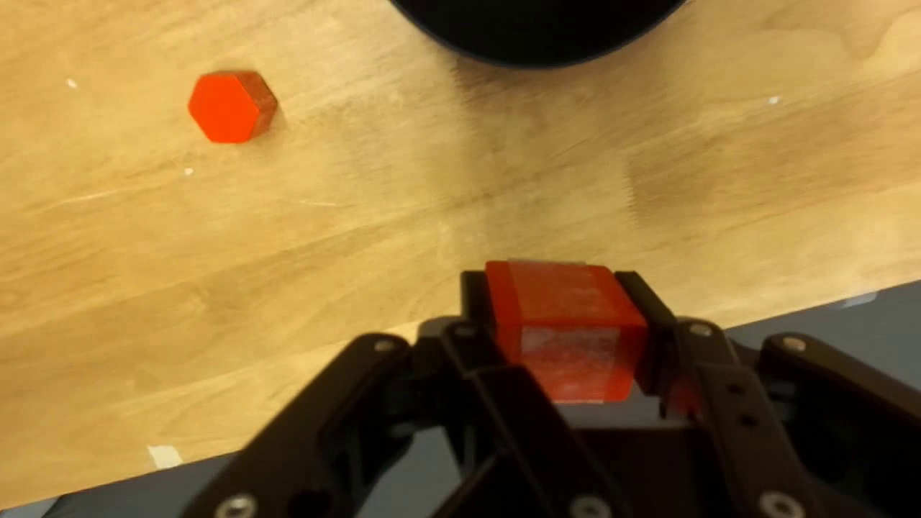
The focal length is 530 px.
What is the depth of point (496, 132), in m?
0.312
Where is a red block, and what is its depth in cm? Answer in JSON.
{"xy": [568, 324], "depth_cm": 13.4}
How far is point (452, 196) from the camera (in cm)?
32.9
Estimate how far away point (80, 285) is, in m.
0.362
